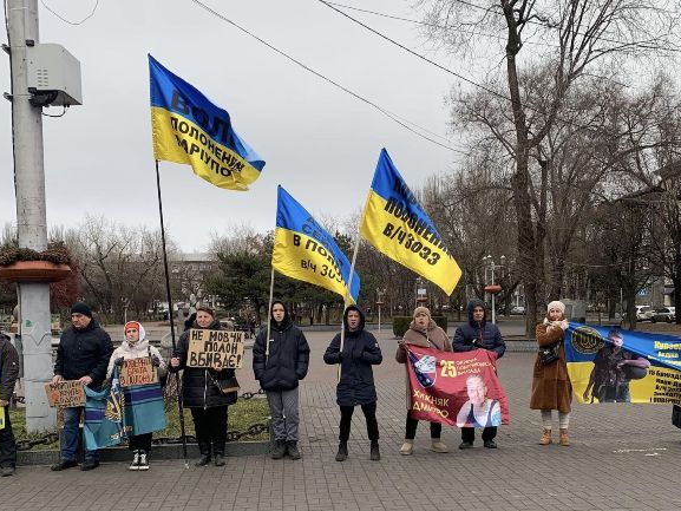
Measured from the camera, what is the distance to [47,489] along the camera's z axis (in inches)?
261

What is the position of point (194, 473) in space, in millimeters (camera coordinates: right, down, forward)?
(-1566, 2337, 7138)

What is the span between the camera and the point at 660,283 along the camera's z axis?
71.9 metres

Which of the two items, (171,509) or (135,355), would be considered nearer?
(171,509)

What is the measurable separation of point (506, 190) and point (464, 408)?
20178 mm

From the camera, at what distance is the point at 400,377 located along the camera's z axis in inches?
662

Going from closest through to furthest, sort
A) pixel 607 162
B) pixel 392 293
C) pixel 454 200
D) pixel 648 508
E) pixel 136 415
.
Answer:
1. pixel 648 508
2. pixel 136 415
3. pixel 607 162
4. pixel 454 200
5. pixel 392 293

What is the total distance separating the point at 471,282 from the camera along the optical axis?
46958 millimetres

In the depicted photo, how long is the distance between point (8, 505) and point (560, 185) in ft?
72.5

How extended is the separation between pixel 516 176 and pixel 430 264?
17476mm

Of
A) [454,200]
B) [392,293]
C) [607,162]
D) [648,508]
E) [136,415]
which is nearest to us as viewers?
[648,508]

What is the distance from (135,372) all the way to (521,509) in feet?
14.2

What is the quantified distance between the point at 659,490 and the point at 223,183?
19.6 ft

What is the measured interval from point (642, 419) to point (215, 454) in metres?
6.56

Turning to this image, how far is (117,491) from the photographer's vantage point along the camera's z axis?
21.4ft

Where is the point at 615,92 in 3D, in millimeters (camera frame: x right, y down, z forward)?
(9826, -5819, 23604)

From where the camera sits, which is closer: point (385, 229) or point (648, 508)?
point (648, 508)

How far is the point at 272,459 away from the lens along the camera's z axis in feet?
25.2

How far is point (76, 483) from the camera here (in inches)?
269

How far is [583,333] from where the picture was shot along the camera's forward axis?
8454 mm

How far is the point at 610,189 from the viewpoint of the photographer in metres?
28.8

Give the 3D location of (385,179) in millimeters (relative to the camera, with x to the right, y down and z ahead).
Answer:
(572, -962, 8461)

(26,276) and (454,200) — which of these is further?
(454,200)
